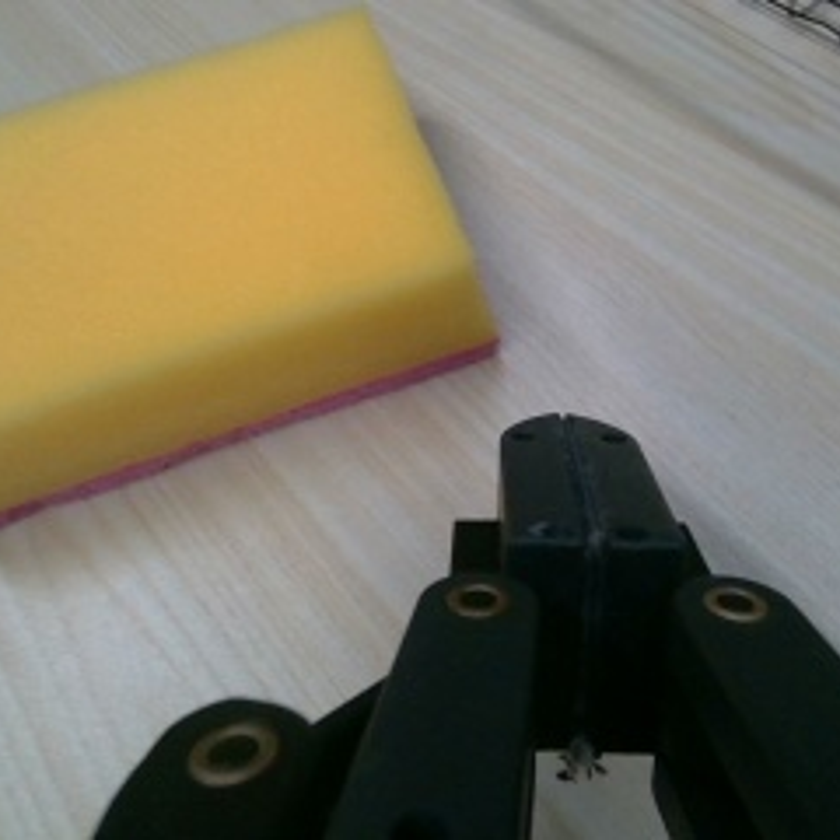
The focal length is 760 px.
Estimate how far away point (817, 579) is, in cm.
12.2
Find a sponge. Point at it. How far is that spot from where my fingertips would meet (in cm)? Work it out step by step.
Where the fingertips would meet: at (545, 464), depth ≈ 11.2 cm
Sponge: at (131, 264), depth ≈ 12.5 cm
Forward = object depth - fingertip depth = 12.5 - 11.2 = 1.3 cm
Right of the fingertips ≈ -6.7 cm
Down from the fingertips ≈ -3.2 cm
Distance = sqrt(forward^2 + right^2 + down^2) = sqrt(1.3^2 + (-6.7)^2 + (-3.2)^2) = 7.5 cm
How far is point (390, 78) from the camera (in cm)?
13.9
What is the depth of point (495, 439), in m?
0.138
